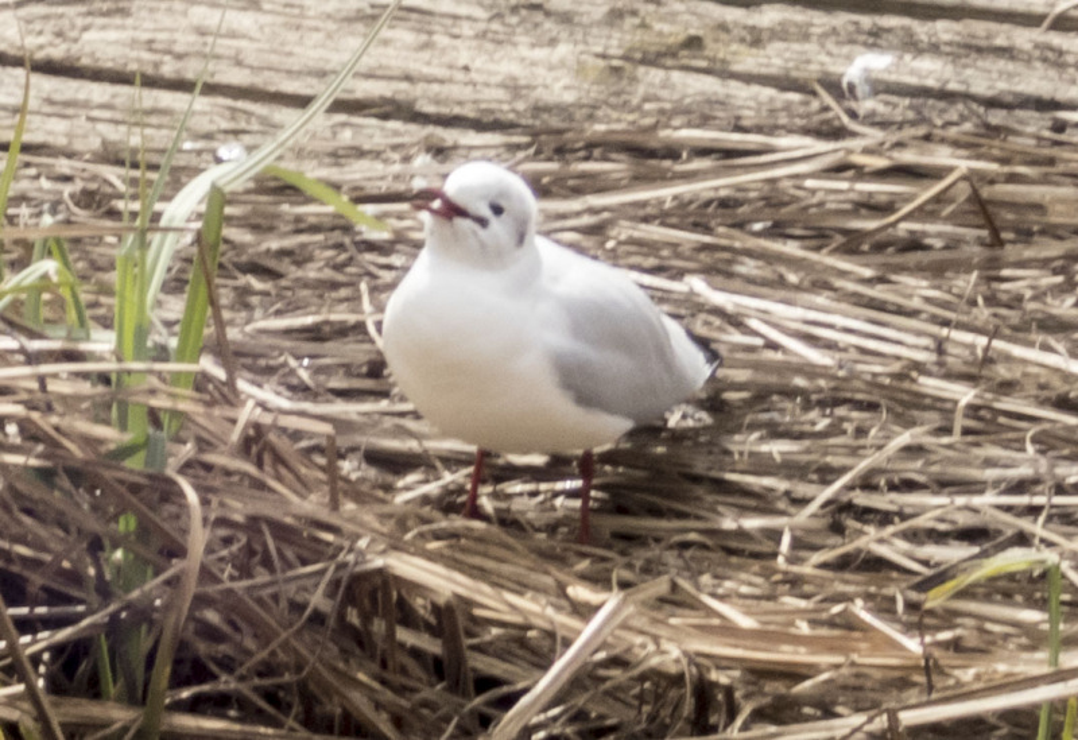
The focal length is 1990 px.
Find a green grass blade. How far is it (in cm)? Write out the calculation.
Pixel: (200, 297)
Opposite edges: (170, 434), (218, 189)
Size in the image = √((218 - 170)² + (434 - 189)²) = 250 px
Actual size ≈ 13.5 cm
Depth = focal length × actual size / size in the image = 1990 × 13.5 / 250 = 107.5 cm
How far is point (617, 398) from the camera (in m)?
1.285
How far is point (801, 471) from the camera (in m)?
1.326
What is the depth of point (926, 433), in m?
1.340
